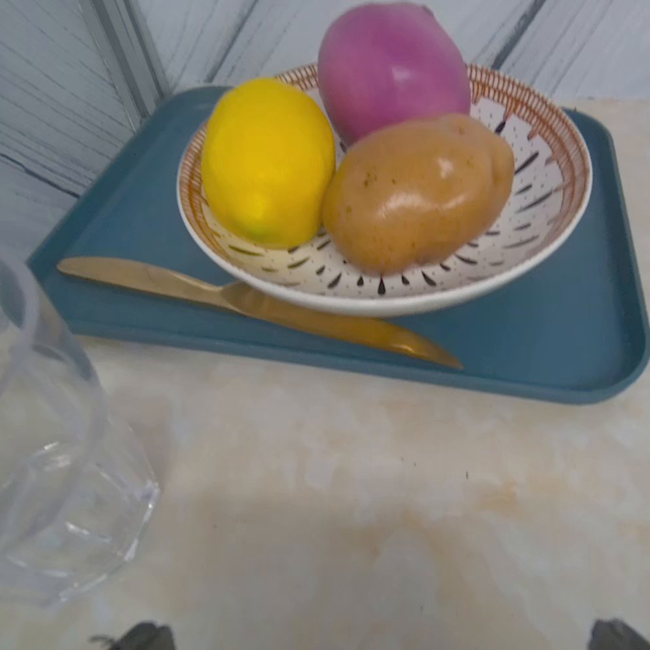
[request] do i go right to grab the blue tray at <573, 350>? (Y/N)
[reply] Y
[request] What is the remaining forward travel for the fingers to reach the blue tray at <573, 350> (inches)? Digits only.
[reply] 4.6
